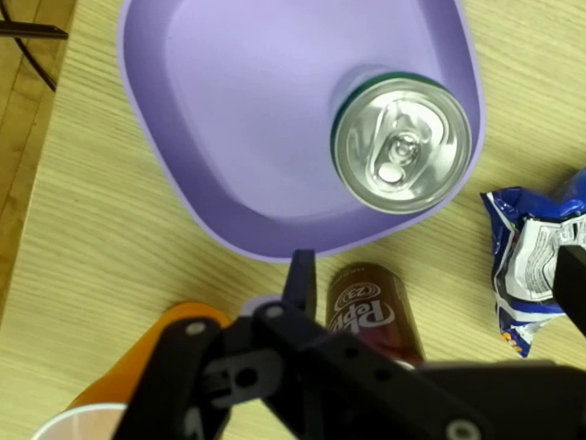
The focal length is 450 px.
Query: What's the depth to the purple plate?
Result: About 26.2 centimeters.
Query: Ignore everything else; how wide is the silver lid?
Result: Maybe 5.3 centimeters.
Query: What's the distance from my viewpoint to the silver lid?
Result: Somewhere near 17.0 centimeters.
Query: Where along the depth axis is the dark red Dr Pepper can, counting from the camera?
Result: 24.8 centimeters.
